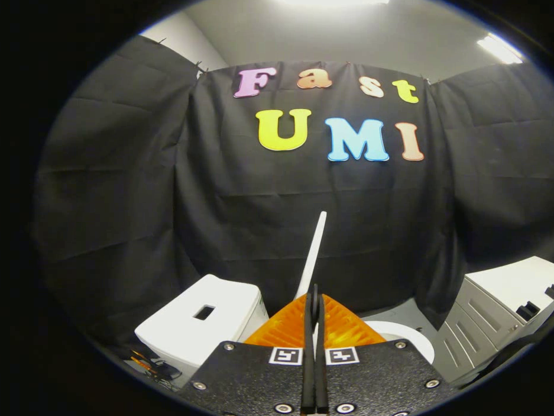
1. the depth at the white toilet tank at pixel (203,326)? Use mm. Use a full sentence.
Along the camera's viewing axis, the white toilet tank at pixel (203,326) is 333 millimetres out.
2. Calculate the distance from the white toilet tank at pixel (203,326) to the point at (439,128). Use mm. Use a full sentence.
The distance of the white toilet tank at pixel (203,326) from the point at (439,128) is about 1706 millimetres.
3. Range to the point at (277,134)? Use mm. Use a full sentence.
The point at (277,134) lies at roughly 1048 millimetres from the camera.
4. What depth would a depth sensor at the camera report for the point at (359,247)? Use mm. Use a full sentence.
From the lens, the point at (359,247) is about 1016 millimetres away.
